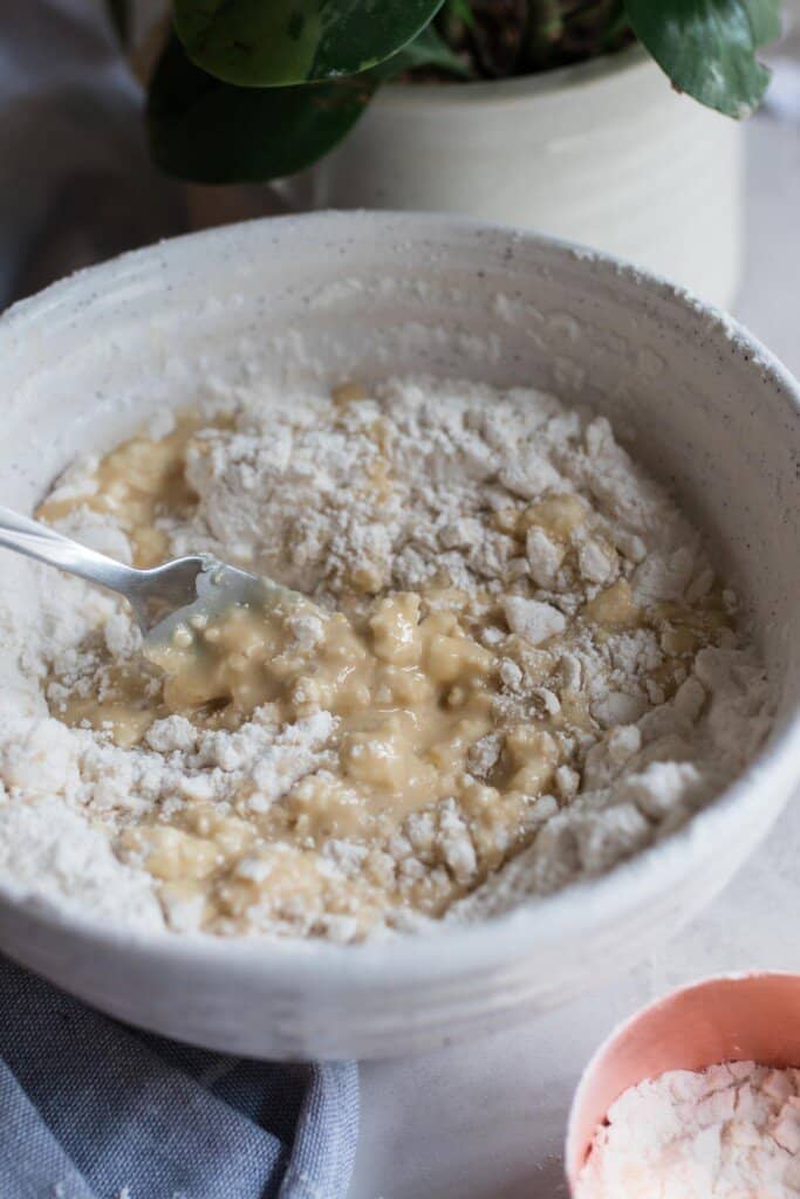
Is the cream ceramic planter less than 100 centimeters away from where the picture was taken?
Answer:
Yes
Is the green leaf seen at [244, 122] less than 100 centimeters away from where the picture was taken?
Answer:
Yes
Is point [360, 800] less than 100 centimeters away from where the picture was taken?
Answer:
Yes
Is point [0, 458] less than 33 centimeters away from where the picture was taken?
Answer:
No
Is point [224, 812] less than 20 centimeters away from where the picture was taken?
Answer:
No
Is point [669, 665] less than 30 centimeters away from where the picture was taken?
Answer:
No
